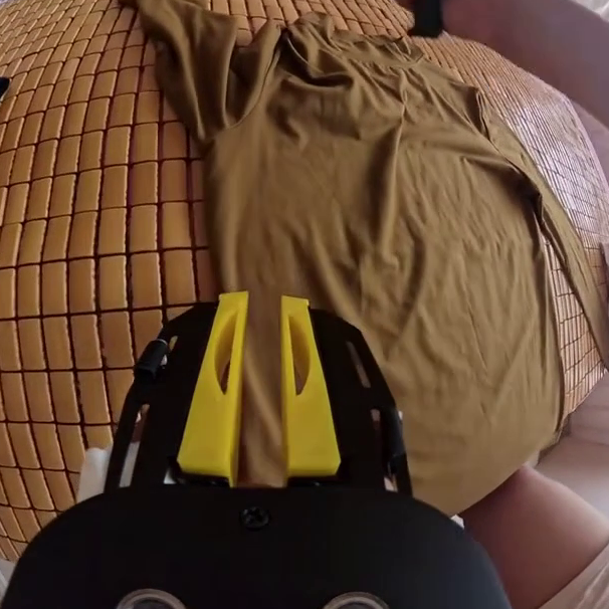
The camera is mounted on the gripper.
Prompt: Camera distance of pixel [431, 453]?
Response: The depth is 28.1 cm.

Prompt: Estimate the distance from the camera to pixel [153, 56].
Response: Pixel [153, 56] sits about 23.0 cm away.

Prompt: Can you tell if pixel [78, 188] is closer to the camera than pixel [244, 81]? True or false?
Response: true

Prompt: What's the z-distance of pixel [295, 249] from the camera?
Response: Somewhere near 25.3 cm.

Prompt: What is the Euclidean distance between pixel [339, 291] and pixel [78, 188]?
Response: Straight line: 26.8 cm.

